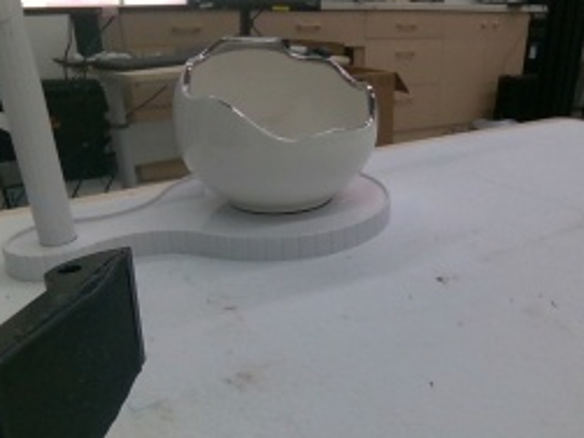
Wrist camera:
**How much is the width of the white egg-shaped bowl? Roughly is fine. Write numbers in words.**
one hundred twenty-three millimetres

